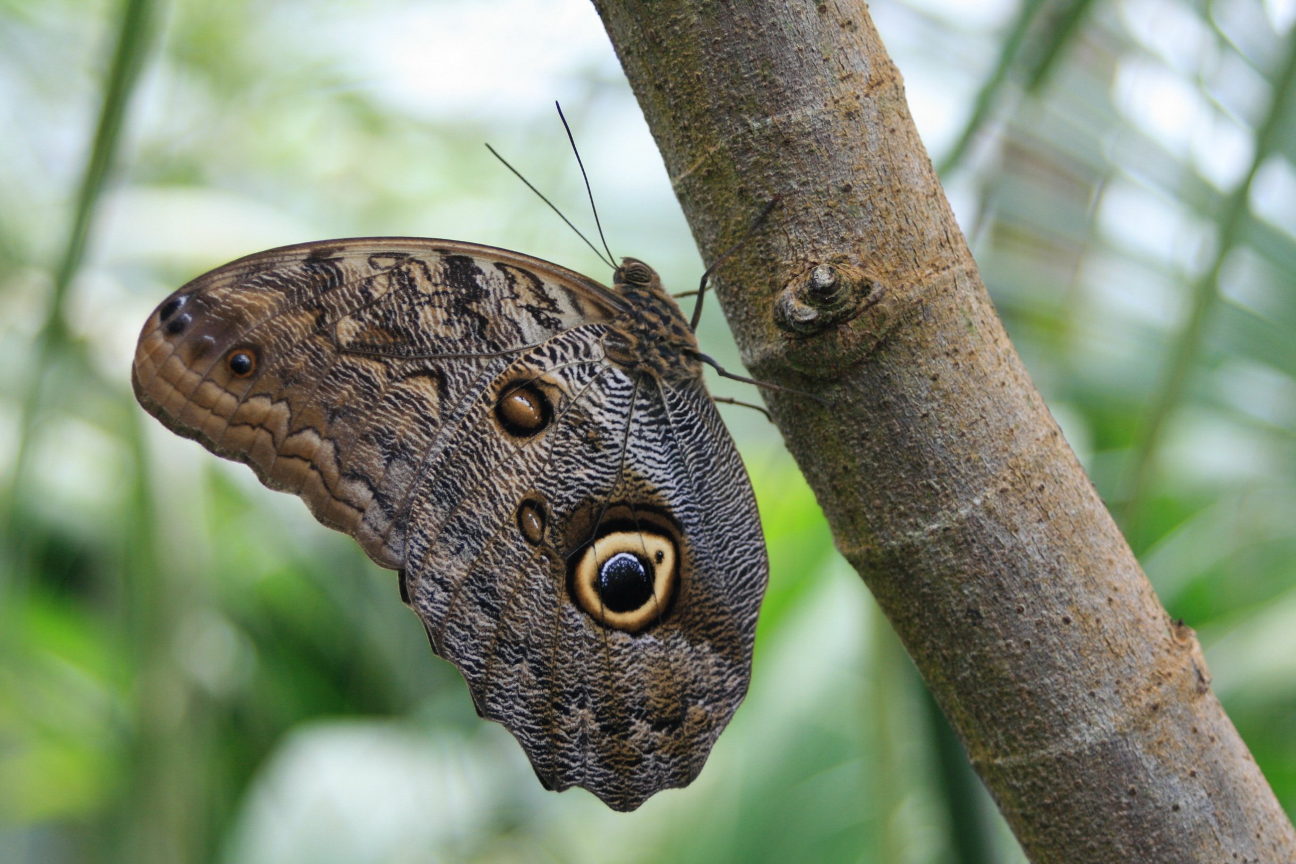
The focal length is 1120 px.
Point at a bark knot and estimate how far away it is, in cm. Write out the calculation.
Pixel: (825, 297)
Endpoints: (774, 315), (876, 279)
Span in pixels = sqrt((876 - 774)^2 + (315 - 279)^2) = 108 px
True span: about 1.6 cm
Depth = focal length * true span / span in pixels = 1120 * 1.6 / 108 = 16.6 cm
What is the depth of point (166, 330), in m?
0.229
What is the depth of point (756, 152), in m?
0.166
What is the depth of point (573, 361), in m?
0.238
